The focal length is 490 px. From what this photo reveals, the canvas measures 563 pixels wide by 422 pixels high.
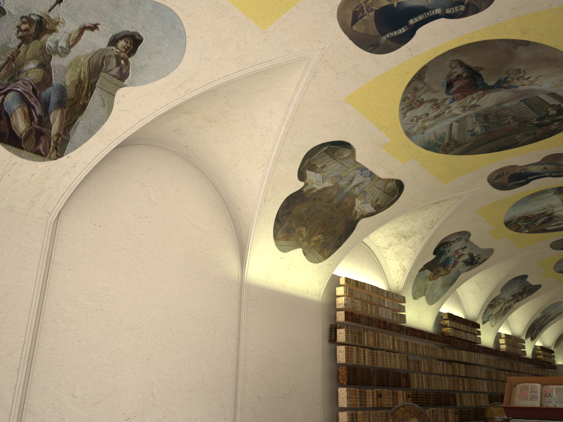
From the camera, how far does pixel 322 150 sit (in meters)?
11.0

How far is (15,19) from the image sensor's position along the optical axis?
6632 mm

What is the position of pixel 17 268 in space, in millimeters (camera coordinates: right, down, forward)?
(-4066, 736, 7517)

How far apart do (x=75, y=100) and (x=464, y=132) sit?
848 centimetres

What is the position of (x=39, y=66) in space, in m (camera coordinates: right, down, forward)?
(-3.54, -2.27, 7.14)

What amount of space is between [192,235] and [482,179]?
838 centimetres

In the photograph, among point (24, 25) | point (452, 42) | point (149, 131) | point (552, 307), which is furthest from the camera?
point (552, 307)

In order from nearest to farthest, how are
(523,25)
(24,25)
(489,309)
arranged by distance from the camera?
1. (24,25)
2. (523,25)
3. (489,309)

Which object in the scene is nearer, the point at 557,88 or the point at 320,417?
the point at 557,88

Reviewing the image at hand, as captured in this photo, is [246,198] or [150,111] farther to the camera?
[246,198]

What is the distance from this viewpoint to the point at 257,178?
1095 centimetres

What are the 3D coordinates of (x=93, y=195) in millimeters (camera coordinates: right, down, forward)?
(-3436, -464, 8895)

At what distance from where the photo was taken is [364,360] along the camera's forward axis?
45.7ft

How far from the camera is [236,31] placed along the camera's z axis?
791 centimetres

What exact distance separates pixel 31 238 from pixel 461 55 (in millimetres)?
8112

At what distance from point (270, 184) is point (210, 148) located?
61.0 inches

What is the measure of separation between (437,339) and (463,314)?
17.6 feet

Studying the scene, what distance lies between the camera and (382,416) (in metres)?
14.1

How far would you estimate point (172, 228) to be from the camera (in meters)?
10.2

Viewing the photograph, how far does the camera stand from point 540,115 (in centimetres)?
1072

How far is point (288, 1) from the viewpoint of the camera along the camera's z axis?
25.0 ft

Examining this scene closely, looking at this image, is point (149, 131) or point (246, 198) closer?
point (149, 131)

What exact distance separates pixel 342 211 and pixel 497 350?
1572 centimetres
